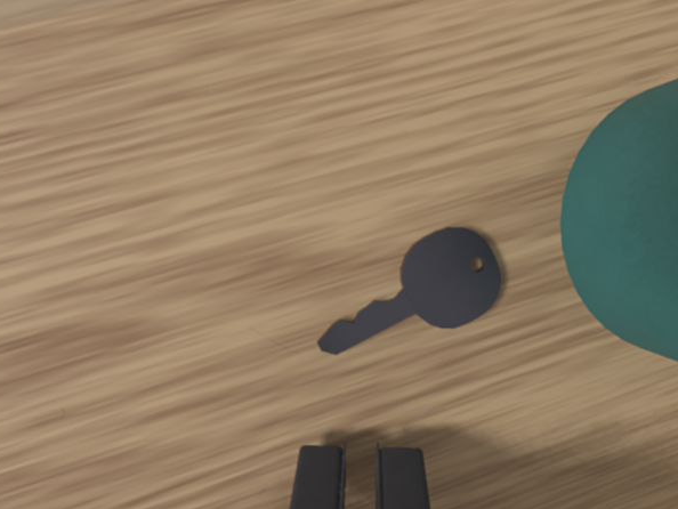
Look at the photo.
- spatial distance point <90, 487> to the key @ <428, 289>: 9.8 centimeters
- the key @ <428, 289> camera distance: 12.5 centimeters
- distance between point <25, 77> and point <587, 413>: 16.9 centimeters
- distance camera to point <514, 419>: 13.3 centimeters
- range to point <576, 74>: 12.8 centimeters
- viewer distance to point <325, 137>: 12.3 centimeters
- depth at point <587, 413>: 13.5 centimeters
